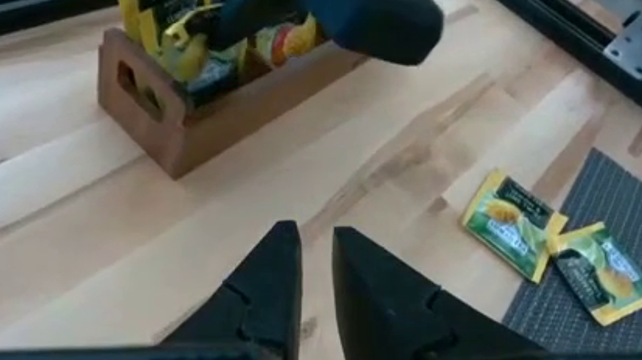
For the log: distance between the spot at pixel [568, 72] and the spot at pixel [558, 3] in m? 0.106 metres
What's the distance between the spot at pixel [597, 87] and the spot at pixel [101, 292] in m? 0.534 metres
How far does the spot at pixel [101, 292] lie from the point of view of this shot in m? 0.250 metres
